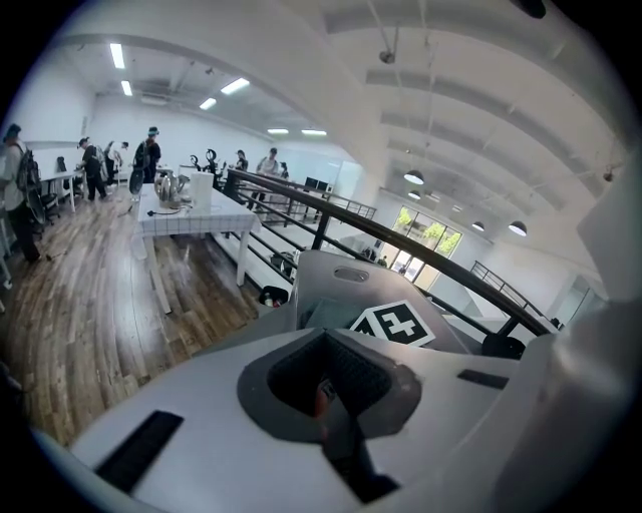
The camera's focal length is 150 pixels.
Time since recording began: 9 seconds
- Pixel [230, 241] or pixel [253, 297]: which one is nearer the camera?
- Pixel [253, 297].
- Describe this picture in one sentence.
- A wide fisheye view over a pale gripper shows a bright white room where people stand around near tables, with a dark railing overlooking a lower area.
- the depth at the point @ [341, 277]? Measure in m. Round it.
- 0.3 m.
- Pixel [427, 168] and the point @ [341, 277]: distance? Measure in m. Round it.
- 6.4 m.
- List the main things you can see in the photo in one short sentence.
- There are several people, a table with a checked cloth, a dark railing, hanging lamps, windows, and a black and white marker.
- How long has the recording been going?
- 9 seconds
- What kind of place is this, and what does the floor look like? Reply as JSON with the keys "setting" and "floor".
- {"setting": "large white indoor room with an upper level", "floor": "brown wood planks"}
